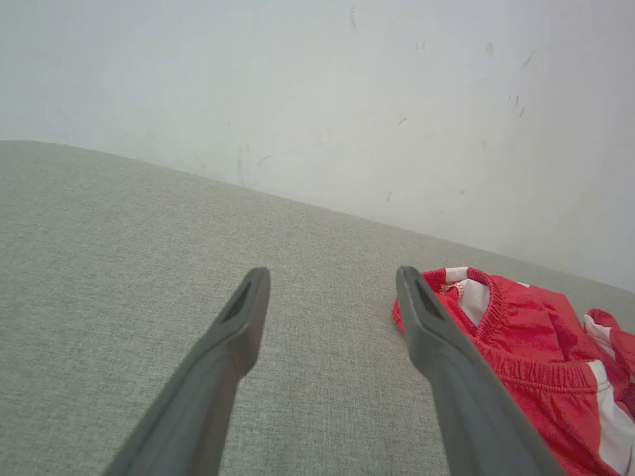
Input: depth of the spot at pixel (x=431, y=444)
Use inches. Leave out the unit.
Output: 7.4
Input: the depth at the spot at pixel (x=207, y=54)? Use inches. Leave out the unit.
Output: 18.3
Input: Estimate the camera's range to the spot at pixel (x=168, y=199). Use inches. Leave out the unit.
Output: 13.4
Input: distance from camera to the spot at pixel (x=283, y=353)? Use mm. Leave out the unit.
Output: 213
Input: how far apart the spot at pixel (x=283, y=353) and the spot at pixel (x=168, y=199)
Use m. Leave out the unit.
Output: 0.213
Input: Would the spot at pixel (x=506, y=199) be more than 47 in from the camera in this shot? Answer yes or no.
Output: No.
